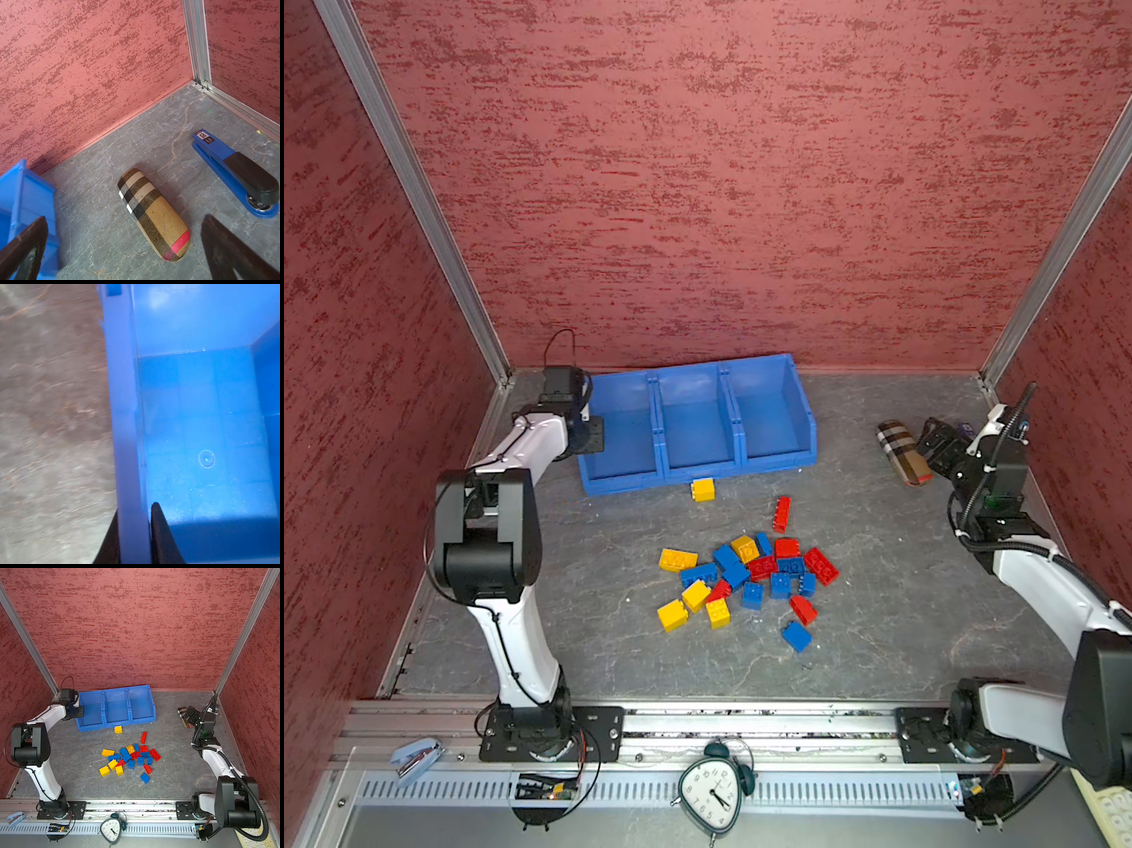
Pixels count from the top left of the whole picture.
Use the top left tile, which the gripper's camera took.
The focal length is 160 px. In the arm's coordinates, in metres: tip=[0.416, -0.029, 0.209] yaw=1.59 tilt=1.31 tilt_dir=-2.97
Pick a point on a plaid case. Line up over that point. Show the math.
Plaid case: pixel (153, 216)
Where the gripper would land: (189, 272)
Gap right in the image: about -0.028 m
Gap up in the image: about 0.062 m
Image right, in the arm's axes = (cos(yaw), sin(yaw)) = (cos(1.59), sin(1.59)) = (-0.019, 1.000)
Image up, in the arm's axes = (-sin(yaw), cos(yaw)) = (-1.000, -0.019)
Move = gap right * image right + gap up * image up = -0.028 * (-0.019, 1.000) + 0.062 * (-1.000, -0.019) = (-0.061, -0.029) m
Target = tip + move = (0.416, -0.029) + (-0.061, -0.029) = (0.355, -0.058) m
Distance to move = sqrt((-0.061)^2 + (-0.029)^2) = 0.068 m
Lined up to begin with (within 0.02 m)? 0.068 >= 0.02, so no
